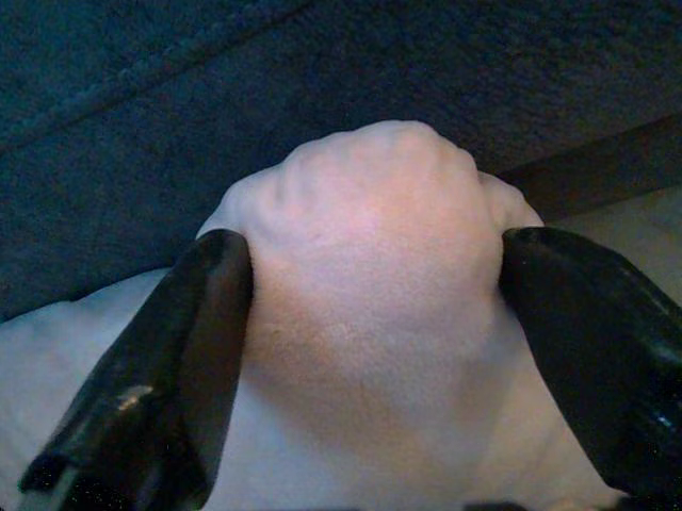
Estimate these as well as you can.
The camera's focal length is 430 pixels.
**Question:** What's the camera-distance offset of point x=220, y=81 beyond point x=83, y=419? No need to be exact.
**Answer:** 2 inches

**Question:** What is the distance between the camera and point x=449, y=247? No need to be exact.
**Answer:** 3 inches

**Question:** How far is point x=301, y=320 from point x=220, y=81? No need to be exact.
**Answer:** 2 inches

**Question:** At what distance from the camera does point x=301, y=320 appear? No need to be exact.
**Answer:** 3 inches

**Question:** i need the depth for point x=514, y=55
No need to be exact.
**Answer:** 4 inches

**Question:** How far away from the viewer does point x=377, y=391 sit? No need to be exact.
**Answer:** 4 inches

**Question:** From this vantage point, how far off is point x=389, y=204? No need to be exact.
**Answer:** 3 inches

